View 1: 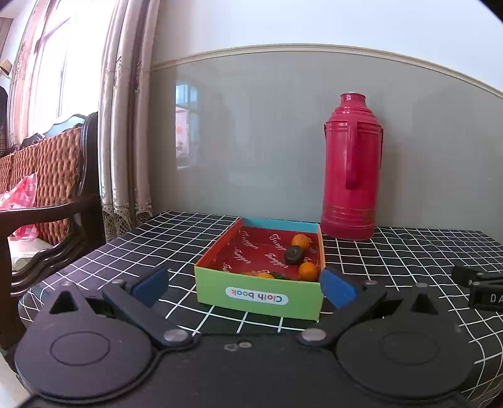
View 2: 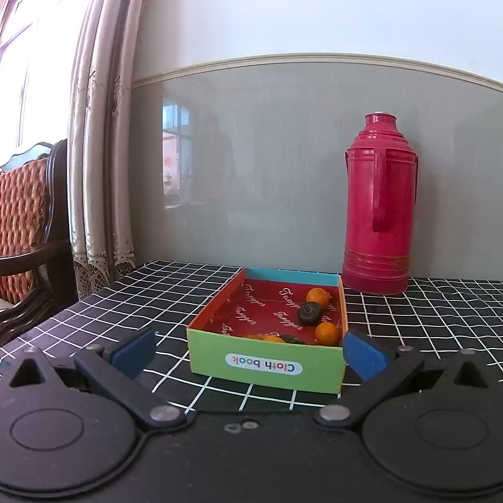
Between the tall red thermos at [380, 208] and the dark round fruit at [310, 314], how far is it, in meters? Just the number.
0.234
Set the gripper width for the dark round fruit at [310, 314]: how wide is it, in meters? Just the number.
0.038
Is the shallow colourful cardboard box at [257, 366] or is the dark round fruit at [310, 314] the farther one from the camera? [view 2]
dark round fruit
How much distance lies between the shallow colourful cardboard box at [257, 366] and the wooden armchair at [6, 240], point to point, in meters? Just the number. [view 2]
1.021
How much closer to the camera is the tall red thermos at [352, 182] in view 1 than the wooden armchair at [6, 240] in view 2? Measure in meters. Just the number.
0.266
